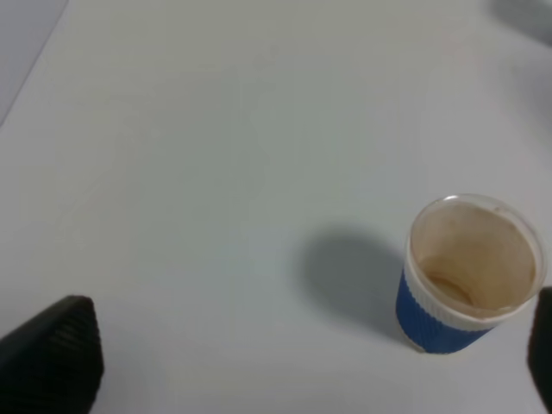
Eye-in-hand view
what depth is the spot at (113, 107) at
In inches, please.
That's 20.8 in.
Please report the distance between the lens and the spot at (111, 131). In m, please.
0.510 m or so.
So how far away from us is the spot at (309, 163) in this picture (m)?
It's 0.488 m away.
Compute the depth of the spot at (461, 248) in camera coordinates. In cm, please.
Somewhere near 36.3 cm.
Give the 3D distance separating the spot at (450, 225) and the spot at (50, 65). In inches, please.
Roughly 17.4 in.
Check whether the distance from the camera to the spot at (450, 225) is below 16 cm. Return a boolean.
false
